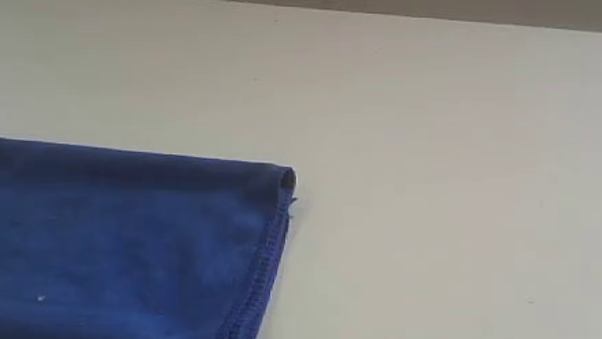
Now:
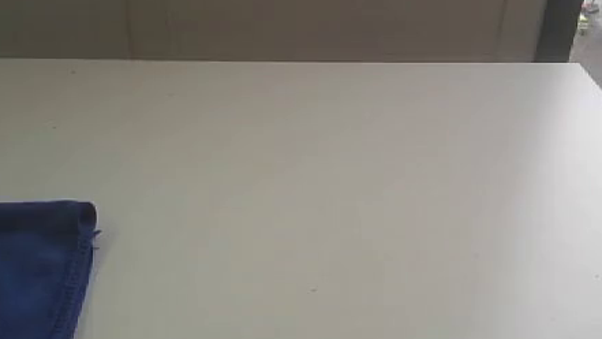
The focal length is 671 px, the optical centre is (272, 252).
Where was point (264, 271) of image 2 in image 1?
[473, 268]
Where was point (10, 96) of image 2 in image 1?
[213, 42]
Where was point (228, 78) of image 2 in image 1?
[440, 38]
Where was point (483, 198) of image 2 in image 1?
out of view
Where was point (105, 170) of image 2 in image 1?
[304, 131]
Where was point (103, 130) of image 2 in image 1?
[303, 86]
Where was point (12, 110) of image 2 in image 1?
[215, 57]
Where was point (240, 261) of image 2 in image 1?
[446, 253]
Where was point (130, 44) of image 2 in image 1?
out of view
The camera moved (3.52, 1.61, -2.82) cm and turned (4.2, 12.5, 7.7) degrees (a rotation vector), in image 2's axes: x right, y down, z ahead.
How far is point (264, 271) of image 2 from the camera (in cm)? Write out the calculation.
In image 1: (473, 268)
Lens distortion: small
Without the rotation = (473, 268) rotated by (-4.2, -12.5, -7.7) degrees = (325, 299)
Disparity in x = 325 - 264 = 61 px
Pixels from centre = 325 - 272 = 53 px
Depth = (focal length × move right - pixels from centre × move ahead) / disparity = (671 × 3.52 - 53 × (-2.82)) / 61 = (2361.92 - (-149.46)) / 61 = 2511.38 / 61 = 41.2 cm
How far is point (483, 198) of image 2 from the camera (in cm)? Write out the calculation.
In image 1: out of view, so can't triangulate
Estimated depth ≈ 47.8 cm
